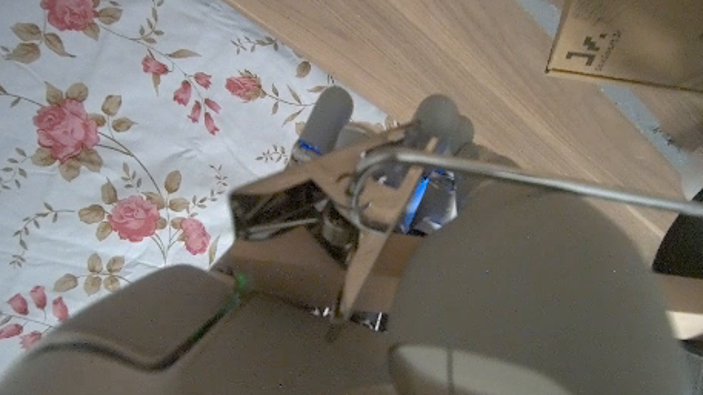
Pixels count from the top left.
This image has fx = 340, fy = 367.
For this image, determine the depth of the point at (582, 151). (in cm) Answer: Approximately 42.0 cm.
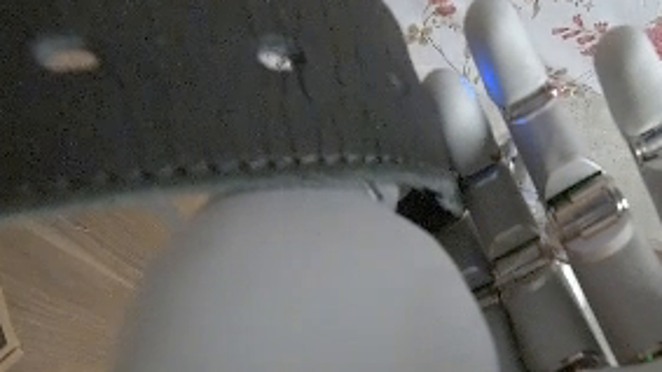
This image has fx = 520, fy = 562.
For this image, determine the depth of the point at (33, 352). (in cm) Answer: Approximately 46.6 cm.
